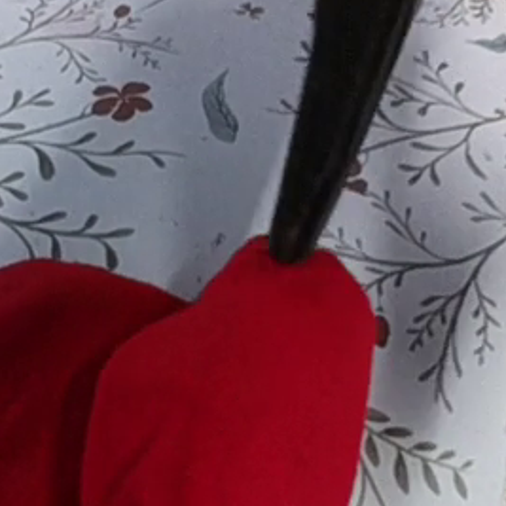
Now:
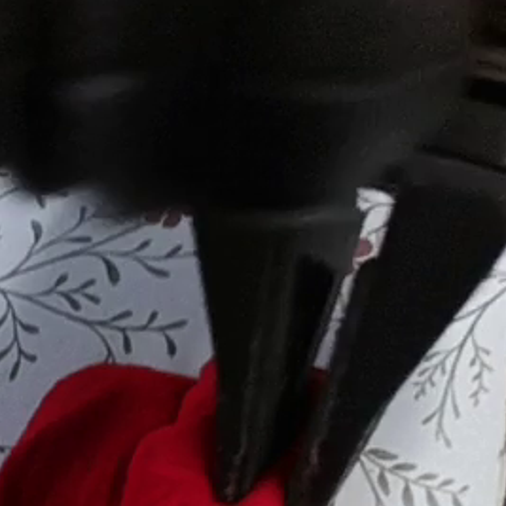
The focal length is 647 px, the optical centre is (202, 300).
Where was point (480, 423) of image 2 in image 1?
[485, 386]
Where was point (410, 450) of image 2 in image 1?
[404, 411]
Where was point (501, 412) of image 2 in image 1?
out of view
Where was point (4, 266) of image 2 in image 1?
out of view
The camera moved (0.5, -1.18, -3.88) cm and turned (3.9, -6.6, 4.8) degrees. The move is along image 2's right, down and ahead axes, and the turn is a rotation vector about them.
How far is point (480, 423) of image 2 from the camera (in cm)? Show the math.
Same point in image 1: (485, 386)
Lens distortion: too large to triangulate
Estimated depth ≈ 16.9 cm
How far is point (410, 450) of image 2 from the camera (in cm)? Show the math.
Same point in image 1: (404, 411)
Lens distortion: too large to triangulate
Estimated depth ≈ 16.5 cm
